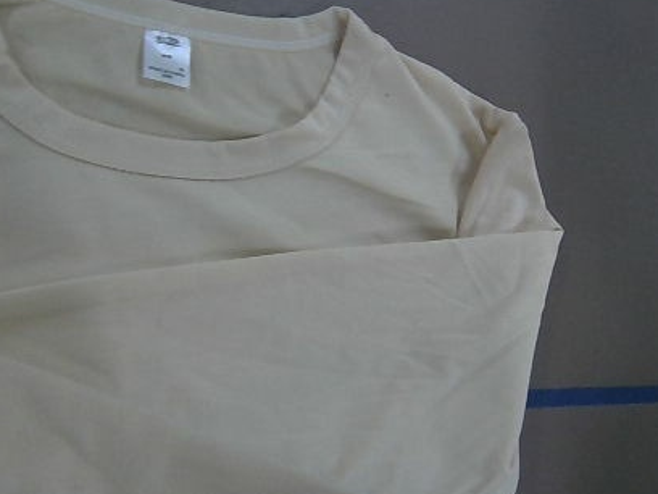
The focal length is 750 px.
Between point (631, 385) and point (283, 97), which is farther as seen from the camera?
point (631, 385)

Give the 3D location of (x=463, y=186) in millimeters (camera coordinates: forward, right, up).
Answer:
(397, 72, 32)

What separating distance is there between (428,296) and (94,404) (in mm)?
160

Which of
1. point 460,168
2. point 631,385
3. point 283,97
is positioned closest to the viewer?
point 283,97

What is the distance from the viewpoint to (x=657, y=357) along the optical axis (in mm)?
449

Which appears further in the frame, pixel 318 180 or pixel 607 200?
pixel 607 200

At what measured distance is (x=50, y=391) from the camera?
1.003 ft

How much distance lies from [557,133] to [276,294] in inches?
7.95

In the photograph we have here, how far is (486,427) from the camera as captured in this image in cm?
36.4

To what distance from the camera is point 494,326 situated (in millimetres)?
380

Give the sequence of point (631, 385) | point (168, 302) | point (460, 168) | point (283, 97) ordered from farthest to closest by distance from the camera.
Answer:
1. point (631, 385)
2. point (460, 168)
3. point (283, 97)
4. point (168, 302)

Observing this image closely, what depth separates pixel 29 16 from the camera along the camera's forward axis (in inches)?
12.55

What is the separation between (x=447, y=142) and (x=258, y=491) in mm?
198

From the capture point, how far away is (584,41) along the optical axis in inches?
17.77

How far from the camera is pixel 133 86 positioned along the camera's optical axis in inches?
13.10

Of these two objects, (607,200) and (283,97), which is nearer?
(283,97)

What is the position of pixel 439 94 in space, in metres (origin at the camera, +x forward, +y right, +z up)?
(0.395, 0.059, 0.082)

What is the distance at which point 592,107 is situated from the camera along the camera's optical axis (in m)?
0.448

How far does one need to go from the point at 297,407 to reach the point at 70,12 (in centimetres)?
19.8

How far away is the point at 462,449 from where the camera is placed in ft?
1.174

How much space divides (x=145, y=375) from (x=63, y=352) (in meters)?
0.033

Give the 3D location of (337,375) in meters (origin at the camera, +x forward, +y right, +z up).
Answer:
(0.354, 0.004, -0.060)

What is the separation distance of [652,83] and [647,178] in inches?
2.58
